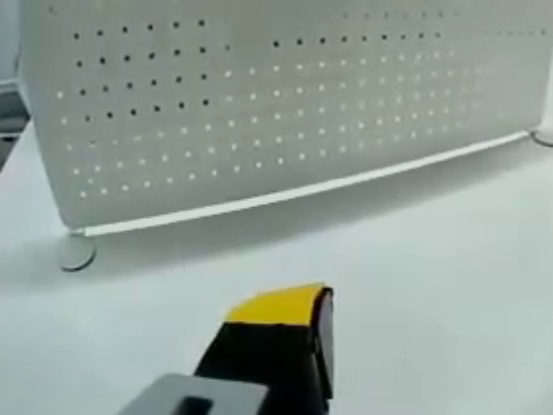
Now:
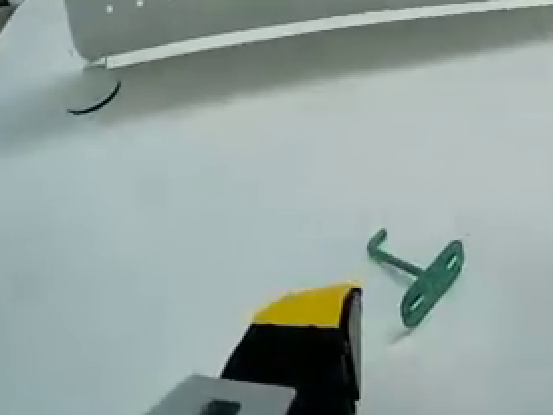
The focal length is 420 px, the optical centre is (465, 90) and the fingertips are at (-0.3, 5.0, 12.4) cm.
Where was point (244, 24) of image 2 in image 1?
[199, 203]
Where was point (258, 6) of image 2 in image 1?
[205, 190]
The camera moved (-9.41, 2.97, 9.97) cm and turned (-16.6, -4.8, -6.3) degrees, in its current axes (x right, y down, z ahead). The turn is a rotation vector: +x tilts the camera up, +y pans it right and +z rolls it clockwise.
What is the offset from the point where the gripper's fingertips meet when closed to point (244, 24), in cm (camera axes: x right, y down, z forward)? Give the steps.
In image 1: (199, 203)
Lens distortion: too large to triangulate
Estimated depth: about 30.2 cm
Right of the camera: about -17.7 cm
Down from the camera: about -5.3 cm
Offset = (right, down, depth) - fingertips = (-17.7, -5.3, 30.2) - (-0.3, 5.0, 12.4) = (-17.4, -10.3, 17.8) cm
Would the fingertips close on that exact spot? no
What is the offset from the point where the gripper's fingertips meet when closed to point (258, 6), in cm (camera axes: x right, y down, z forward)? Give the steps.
In image 1: (205, 190)
Lens distortion: too large to triangulate
Estimated depth: about 30.1 cm
Right of the camera: about -16.4 cm
Down from the camera: about -6.6 cm
Offset = (right, down, depth) - fingertips = (-16.4, -6.6, 30.1) - (-0.3, 5.0, 12.4) = (-16.1, -11.6, 17.7) cm
Would the fingertips close on that exact spot? no
